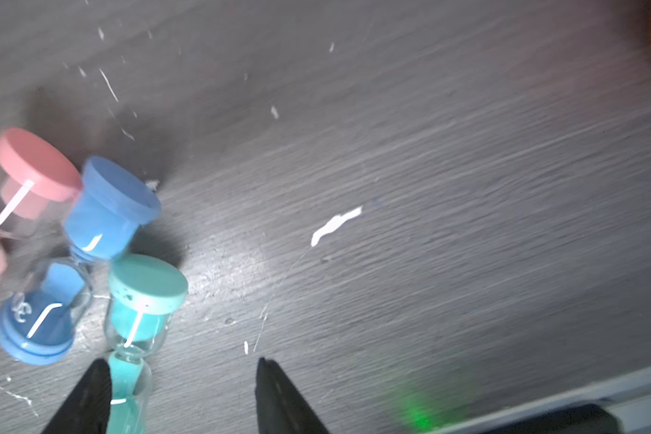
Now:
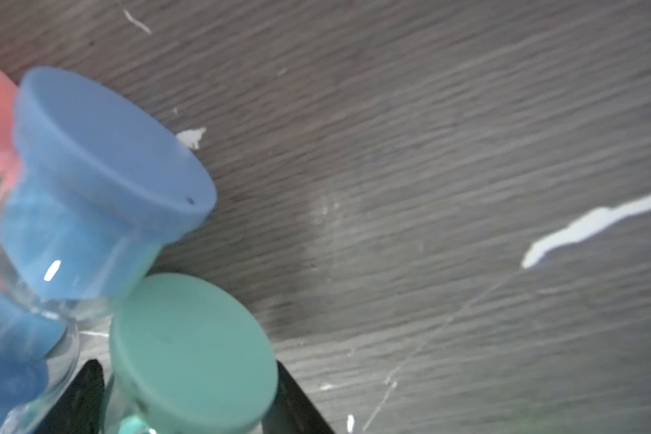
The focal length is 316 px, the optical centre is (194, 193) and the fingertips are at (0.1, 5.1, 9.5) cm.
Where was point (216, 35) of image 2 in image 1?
[162, 141]
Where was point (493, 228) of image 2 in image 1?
[294, 226]
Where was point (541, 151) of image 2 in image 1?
[305, 190]
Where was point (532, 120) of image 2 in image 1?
[298, 177]
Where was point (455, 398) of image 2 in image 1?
[298, 324]
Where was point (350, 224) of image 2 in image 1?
[230, 226]
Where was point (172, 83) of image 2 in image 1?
[143, 161]
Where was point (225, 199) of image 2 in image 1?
[169, 215]
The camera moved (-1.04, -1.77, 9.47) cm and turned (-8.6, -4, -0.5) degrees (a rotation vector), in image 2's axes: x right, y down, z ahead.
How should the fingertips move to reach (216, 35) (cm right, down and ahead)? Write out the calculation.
Same point in image 1: (162, 141)
Lens distortion: small
Without the rotation = (162, 141) rotated by (8.6, 4, 0.5) degrees = (184, 91)
Disparity in y = 91 − 35 = 56 px
Pixels from centre = 91 − 193 = -102 px
Depth = (focal length × move down − pixels from centre × move ahead) / disparity = (316 × (-1.77) − (-102) × 9.47) / 56 = (-559.32 − (-965.94)) / 56 = 406.62 / 56 = 7.3 cm
Right of the camera ≈ 0.5 cm
Down from the camera ≈ -3.4 cm
Offset = (right, down, depth) − fingertips = (0.5, -3.4, 7.3) − (0.1, 5.1, 9.5) = (0.4, -8.5, -2.2) cm
If I closed now, would that point be between the fingertips? no
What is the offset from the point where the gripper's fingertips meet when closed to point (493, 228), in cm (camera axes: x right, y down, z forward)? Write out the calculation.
Same point in image 1: (294, 226)
Lens distortion: small
Without the rotation = (294, 226) rotated by (8.6, 4, 0.5) degrees = (318, 180)
Disparity in x = 318 − 493 = -175 px
Pixels from centre = 318 − 194 = 124 px
Depth = (focal length × move right − pixels from centre × move ahead) / disparity = (316 × (-1.04) − 124 × 9.47) / (-175) = (-328.64 − 1174.28) / (-175) = -1502.92 / (-175) = 8.6 cm
Right of the camera = (x − centre x) × depth / focal length = (493 − 194) × 8.6 / 316 = 8.1 cm
Down from the camera = (y − centre y) × depth / focal length = (228 − 193) × 8.6 / 316 = 1.0 cm
Offset = (right, down, depth) − fingertips = (8.1, 1.0, 8.6) − (0.1, 5.1, 9.5) = (8.0, -4.1, -0.9) cm
If I closed now, would that point be between the fingertips? no
